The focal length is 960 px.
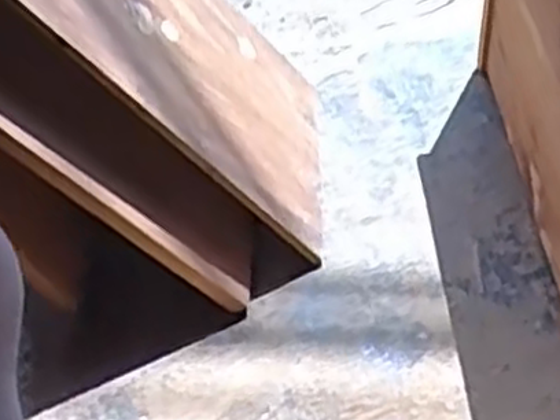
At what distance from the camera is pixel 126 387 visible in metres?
0.846

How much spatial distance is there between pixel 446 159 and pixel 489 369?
0.233 meters

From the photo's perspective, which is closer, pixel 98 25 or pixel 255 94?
pixel 98 25

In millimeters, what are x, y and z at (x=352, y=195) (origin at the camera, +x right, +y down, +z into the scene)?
(73, -15, 967)

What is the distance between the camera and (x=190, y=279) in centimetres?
85.8

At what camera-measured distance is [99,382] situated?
0.849 meters

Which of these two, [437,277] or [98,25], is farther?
[437,277]

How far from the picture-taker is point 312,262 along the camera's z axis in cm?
91.3

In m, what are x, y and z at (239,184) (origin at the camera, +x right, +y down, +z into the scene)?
(-0.036, -0.023, 0.854)

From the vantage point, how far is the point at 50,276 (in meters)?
0.820

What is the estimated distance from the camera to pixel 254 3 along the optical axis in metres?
1.298

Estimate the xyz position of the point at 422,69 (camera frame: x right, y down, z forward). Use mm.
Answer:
(164, -163, 1092)

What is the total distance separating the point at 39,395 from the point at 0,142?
0.228 m

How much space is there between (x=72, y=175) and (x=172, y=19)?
18.0 centimetres

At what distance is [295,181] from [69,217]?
0.228 m

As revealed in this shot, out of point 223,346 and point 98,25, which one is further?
point 223,346

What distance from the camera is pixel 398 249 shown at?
3.031 ft

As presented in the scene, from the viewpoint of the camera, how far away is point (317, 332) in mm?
874

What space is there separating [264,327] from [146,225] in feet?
0.486

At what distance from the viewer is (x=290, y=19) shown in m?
1.259

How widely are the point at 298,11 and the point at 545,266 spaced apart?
553 mm
